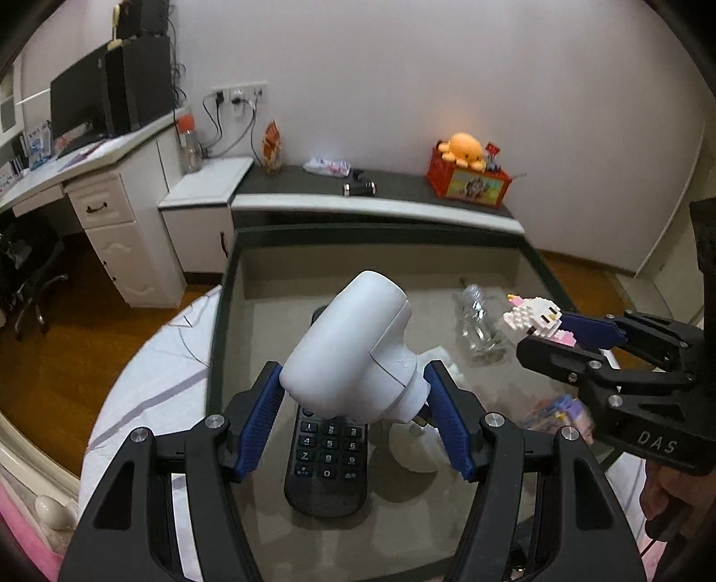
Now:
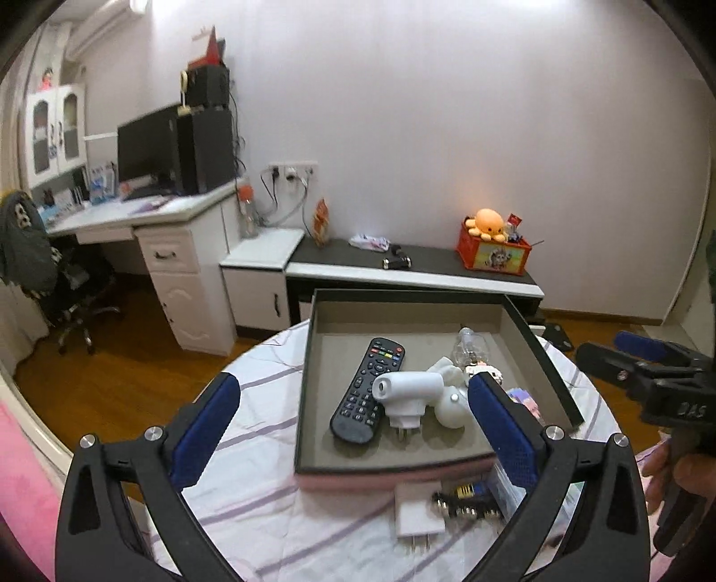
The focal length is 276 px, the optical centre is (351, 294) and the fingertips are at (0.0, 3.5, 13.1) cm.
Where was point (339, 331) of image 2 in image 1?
[277, 293]
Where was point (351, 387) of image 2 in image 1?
[300, 414]
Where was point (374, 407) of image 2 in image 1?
[348, 445]
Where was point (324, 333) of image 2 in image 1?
[255, 298]
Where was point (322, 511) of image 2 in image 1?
out of view
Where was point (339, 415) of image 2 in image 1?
[295, 476]
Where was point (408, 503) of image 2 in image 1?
out of view
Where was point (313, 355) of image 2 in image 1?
[231, 343]
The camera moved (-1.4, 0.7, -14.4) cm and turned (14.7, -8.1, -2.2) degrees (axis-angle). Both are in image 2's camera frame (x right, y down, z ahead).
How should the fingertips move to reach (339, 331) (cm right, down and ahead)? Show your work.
Match in image 1: (277, 293)
Lens distortion: small
Corrected for the turn = (277, 293) rotated by (-14.7, 8.1, 2.2) degrees = (315, 362)
Disparity in y = 362 − 331 = 31 px
Pixels from centre = 362 − 294 = 68 px
Depth = (focal length × move down − pixels from centre × move ahead) ÷ disparity = (276 × 0.7 − 68 × (-14.4)) ÷ 31 = (193.2 − (-979.2)) ÷ 31 = 1172.4 ÷ 31 = 37.8 cm
Right of the camera = (x − centre x) × depth ÷ focal length = (339 − 351) × 37.8 ÷ 276 = -1.6 cm
Down from the camera = (y − centre y) × depth ÷ focal length = (331 − 294) × 37.8 ÷ 276 = 5.1 cm
From the fingertips = (right, down, depth) − fingertips = (-1.6, 5.1, 37.8) − (0.0, 3.5, 13.1) = (-1.6, 1.6, 24.7) cm
If I closed now, would that point be between the fingertips? no
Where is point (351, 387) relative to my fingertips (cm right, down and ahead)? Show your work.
Match in image 1: (300, 414)
Lens distortion: small
Corrected for the turn = (300, 414) rotated by (-14.7, 8.1, 2.2) degrees = (328, 506)
Disparity in y = 506 − 387 = 119 px
Pixels from centre = 506 − 294 = 212 px
Depth = (focal length × move down − pixels from centre × move ahead) ÷ disparity = (276 × 0.7 − 212 × (-14.4)) ÷ 119 = (193.2 − (-3052.8)) ÷ 119 = 3246 ÷ 119 = 27.3 cm
Right of the camera ≈ 0.0 cm
Down from the camera ≈ 9.5 cm
From the fingertips = (right, down, depth) − fingertips = (0.0, 9.5, 27.3) − (0.0, 3.5, 13.1) = (0.0, 6.0, 14.2) cm
If I closed now, would that point be between the fingertips? no
